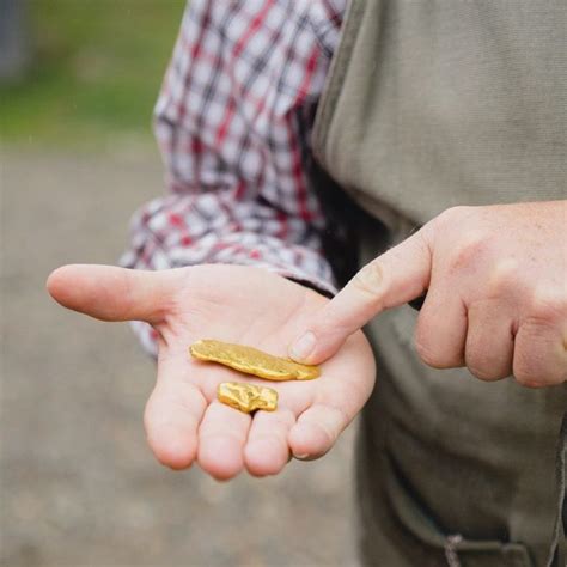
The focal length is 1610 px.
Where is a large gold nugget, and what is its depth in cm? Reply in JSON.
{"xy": [252, 361], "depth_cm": 66.3}
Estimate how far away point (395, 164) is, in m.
0.708
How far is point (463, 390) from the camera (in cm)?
70.7
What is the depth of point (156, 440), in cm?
60.1
